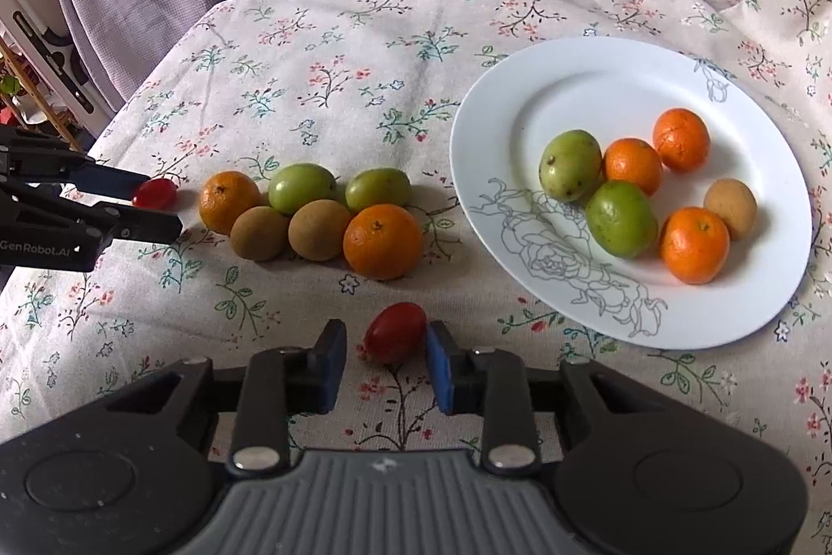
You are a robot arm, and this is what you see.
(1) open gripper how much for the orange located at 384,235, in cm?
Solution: It measures about 3.3 cm.
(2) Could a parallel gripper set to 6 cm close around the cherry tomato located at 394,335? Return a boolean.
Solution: True
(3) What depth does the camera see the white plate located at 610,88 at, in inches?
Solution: Maybe 8.9 in.
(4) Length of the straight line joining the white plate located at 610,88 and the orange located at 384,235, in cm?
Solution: About 16.9 cm apart.
